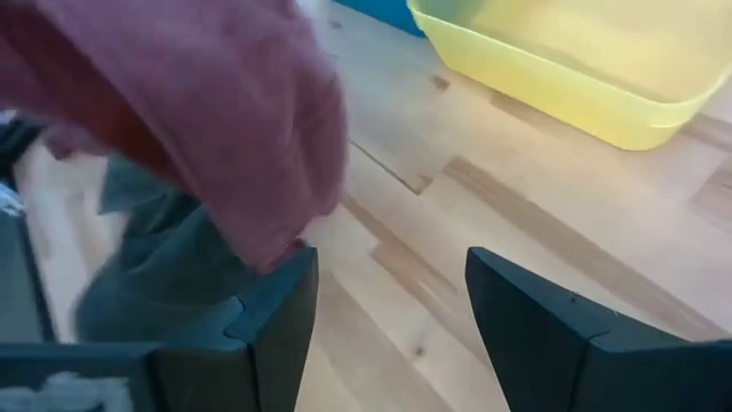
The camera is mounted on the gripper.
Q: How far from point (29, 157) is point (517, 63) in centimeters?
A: 73.2
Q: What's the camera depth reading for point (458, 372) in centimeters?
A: 23.5
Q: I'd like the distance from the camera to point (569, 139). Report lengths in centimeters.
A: 25.2
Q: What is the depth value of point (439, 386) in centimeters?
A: 23.6
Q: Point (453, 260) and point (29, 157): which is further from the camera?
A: point (29, 157)
